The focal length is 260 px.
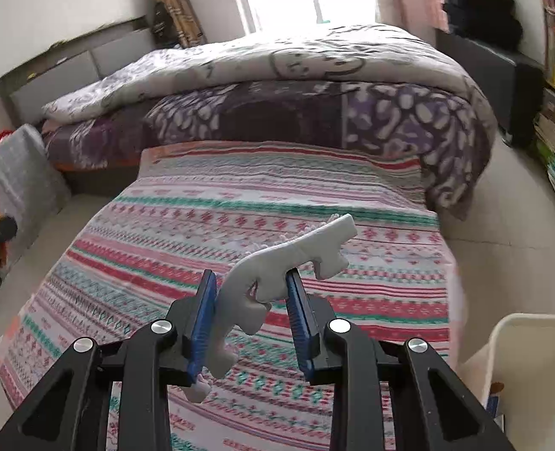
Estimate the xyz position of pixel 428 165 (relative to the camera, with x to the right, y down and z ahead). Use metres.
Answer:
(0.266, -0.100, 0.398)

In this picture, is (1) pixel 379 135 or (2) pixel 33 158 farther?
(2) pixel 33 158

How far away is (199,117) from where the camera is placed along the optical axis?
557mm

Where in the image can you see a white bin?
[526, 361]

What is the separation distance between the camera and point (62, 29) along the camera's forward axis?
3.262 feet

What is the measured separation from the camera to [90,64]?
50.69 inches

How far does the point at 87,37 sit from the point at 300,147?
208.8cm

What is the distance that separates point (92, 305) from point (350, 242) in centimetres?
36.5

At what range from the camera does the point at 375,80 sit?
0.441m

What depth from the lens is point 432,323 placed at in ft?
0.715

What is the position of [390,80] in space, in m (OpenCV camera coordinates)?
(0.231, -0.278, 0.426)

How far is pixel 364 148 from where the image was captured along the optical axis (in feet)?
1.496

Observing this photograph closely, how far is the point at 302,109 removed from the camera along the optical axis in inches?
18.49

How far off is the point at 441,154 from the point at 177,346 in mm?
471

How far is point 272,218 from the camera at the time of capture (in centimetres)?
35.4

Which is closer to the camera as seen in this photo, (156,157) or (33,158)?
(156,157)

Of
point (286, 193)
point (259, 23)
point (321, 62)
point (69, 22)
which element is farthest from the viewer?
point (259, 23)

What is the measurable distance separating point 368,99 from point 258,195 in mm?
274
